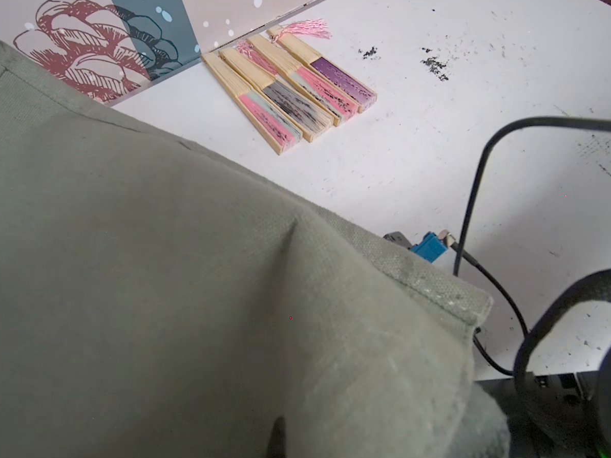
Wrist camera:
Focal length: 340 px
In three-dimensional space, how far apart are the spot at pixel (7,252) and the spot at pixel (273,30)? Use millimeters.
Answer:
477 mm
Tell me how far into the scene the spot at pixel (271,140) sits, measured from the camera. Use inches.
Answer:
16.3 in
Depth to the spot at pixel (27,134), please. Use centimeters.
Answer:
16.3 cm
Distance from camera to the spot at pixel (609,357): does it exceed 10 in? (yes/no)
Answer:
No
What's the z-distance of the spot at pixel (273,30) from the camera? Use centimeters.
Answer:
51.4 cm
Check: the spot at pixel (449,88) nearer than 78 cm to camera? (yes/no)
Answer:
Yes
